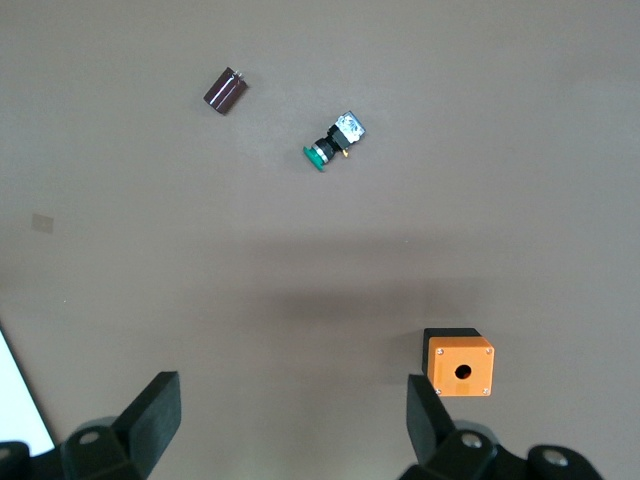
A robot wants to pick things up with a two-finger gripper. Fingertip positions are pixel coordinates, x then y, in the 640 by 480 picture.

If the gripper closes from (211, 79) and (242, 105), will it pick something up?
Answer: Yes

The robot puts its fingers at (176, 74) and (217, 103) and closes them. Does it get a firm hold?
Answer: No

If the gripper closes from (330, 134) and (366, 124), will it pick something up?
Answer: No

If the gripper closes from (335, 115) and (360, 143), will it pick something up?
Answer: Yes

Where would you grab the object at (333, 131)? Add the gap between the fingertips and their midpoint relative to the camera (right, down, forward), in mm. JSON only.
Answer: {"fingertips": [[320, 125], [351, 162]], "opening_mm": 61, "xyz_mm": [18, -128, 507]}

